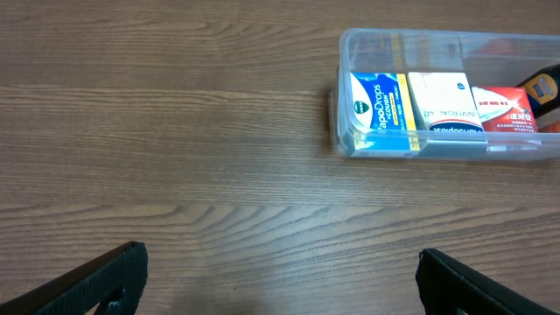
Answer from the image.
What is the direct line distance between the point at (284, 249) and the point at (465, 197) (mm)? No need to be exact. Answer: 243 mm
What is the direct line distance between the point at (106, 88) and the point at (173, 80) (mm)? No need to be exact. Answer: 91 mm
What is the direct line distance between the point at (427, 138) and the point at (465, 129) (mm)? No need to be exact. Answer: 68 mm
